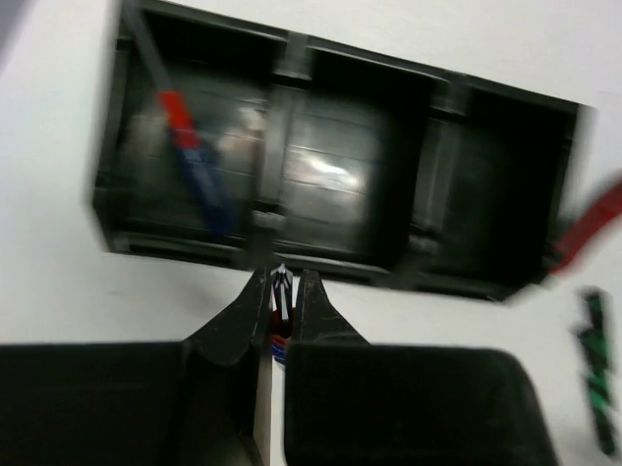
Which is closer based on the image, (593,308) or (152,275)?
(152,275)

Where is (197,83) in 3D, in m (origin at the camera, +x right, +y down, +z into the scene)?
(-0.098, -0.128, 0.328)

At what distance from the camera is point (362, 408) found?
0.099 ft

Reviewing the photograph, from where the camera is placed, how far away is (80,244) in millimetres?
326

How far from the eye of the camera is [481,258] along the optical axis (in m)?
0.389

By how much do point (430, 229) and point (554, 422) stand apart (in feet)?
1.000

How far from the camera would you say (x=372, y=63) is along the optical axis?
279 millimetres

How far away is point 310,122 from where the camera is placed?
1.143 feet

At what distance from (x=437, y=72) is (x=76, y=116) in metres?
0.293

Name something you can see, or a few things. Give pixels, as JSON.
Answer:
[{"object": "thin blue-handled screwdriver", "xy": [279, 342]}]

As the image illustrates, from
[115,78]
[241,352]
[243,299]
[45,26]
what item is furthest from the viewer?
[45,26]

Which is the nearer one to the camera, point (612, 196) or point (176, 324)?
point (176, 324)

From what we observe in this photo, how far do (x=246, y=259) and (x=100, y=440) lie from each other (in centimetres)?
28.1

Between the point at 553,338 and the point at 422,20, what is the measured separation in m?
0.355

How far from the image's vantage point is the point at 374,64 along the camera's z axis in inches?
10.96

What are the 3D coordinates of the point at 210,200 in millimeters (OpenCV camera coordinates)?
(-87, -28, 332)

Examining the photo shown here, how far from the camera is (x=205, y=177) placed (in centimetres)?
33.1

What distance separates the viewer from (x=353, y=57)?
27.5 cm
